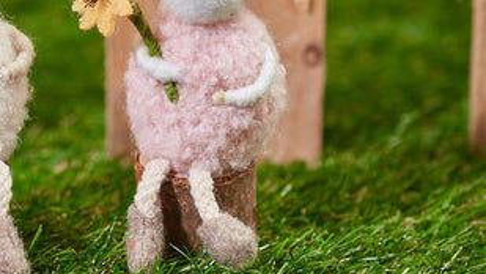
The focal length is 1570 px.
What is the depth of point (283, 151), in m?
0.602
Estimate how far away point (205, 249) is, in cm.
49.4
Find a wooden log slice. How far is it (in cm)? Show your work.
Position in the image: (187, 213)
Endpoints: (164, 211), (255, 194)
Span in pixels = √((255 - 164)² + (211 - 194)²) = 93 px
Real span ≈ 3.0 cm
Depth = focal length × real span / span in pixels = 1570 × 3.0 / 93 = 50.6 cm
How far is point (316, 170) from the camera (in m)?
0.590
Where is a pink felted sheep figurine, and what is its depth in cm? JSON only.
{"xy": [205, 74], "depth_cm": 48.6}
